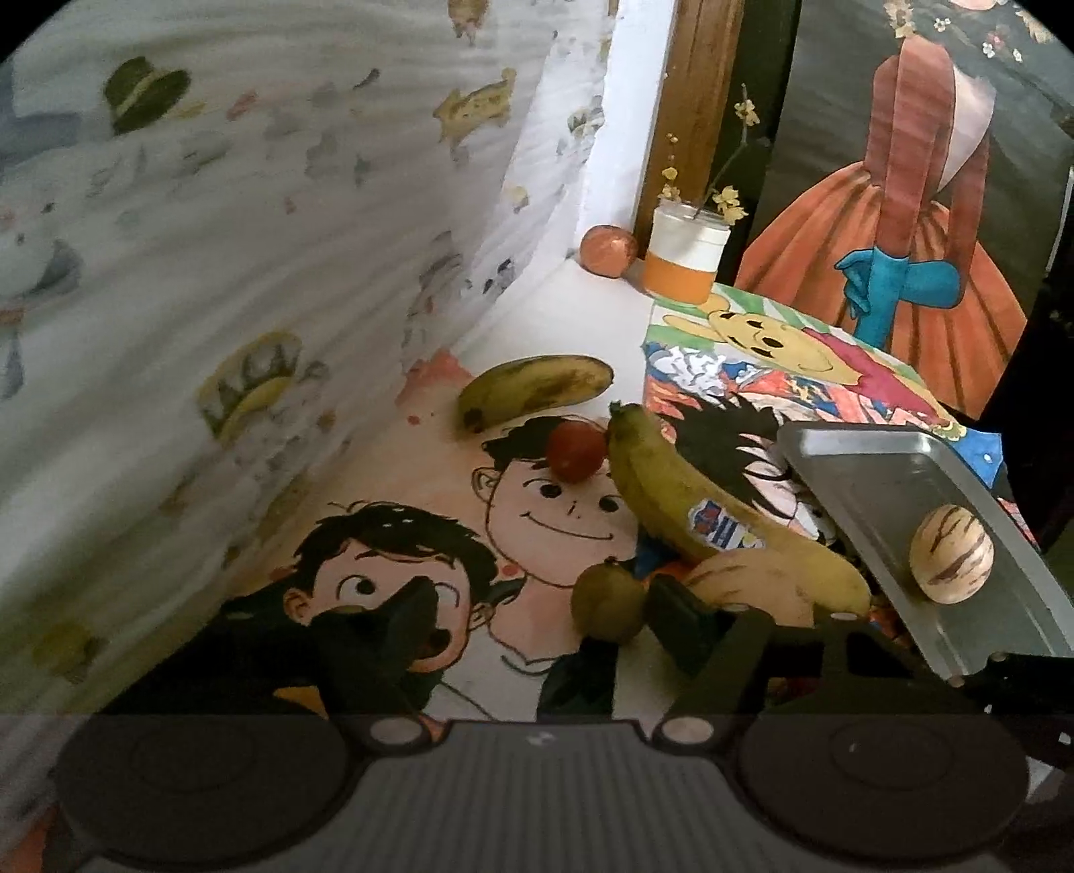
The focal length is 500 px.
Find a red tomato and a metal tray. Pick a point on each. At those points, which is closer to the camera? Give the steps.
Red tomato: at (576, 450), depth ≈ 23.1 cm
Metal tray: at (878, 477), depth ≈ 29.1 cm
Comparison: 23.1 < 29.1
Closer: red tomato
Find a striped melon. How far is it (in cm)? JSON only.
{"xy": [952, 550], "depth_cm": 18.5}
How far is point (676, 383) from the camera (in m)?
0.349
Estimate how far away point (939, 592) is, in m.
0.192
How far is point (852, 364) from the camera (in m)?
0.468
